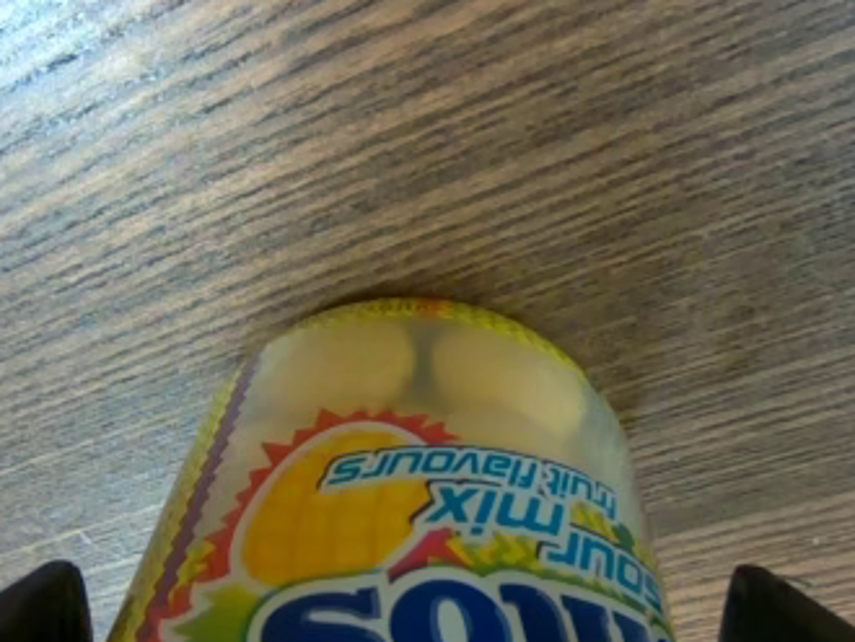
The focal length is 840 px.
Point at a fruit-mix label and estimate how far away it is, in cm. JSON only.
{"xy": [408, 612], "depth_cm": 6.5}
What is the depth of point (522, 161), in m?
0.095
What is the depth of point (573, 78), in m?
0.090
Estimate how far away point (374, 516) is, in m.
0.074
